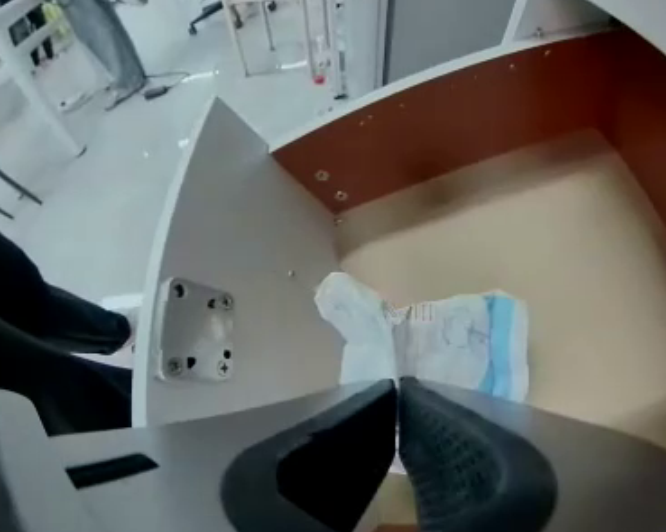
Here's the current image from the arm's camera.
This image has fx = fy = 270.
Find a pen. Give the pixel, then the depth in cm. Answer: Not visible.
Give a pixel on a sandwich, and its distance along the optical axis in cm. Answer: Not in view.
